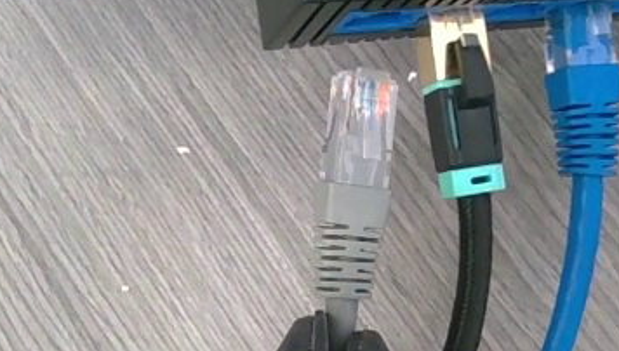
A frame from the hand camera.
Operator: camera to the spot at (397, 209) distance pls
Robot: About 22.1 cm.
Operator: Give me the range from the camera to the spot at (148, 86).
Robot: Approximately 24.1 cm.
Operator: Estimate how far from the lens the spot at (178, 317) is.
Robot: Roughly 22.5 cm.
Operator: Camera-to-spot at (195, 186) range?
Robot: Close to 23.2 cm.
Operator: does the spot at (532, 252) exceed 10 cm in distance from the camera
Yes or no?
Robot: Yes.
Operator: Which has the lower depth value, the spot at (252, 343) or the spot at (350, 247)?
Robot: The spot at (350, 247) is in front.
